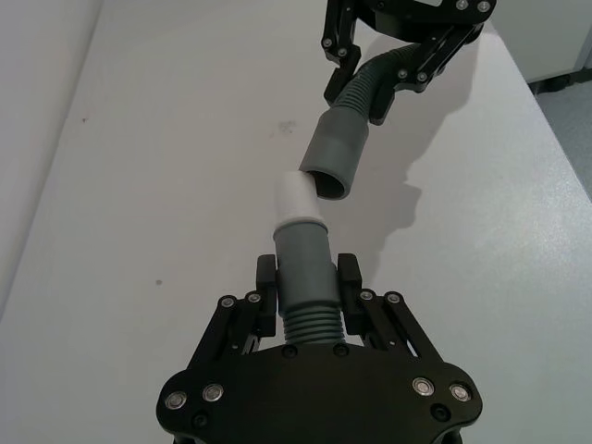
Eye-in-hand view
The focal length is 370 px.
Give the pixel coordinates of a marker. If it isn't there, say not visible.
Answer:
not visible
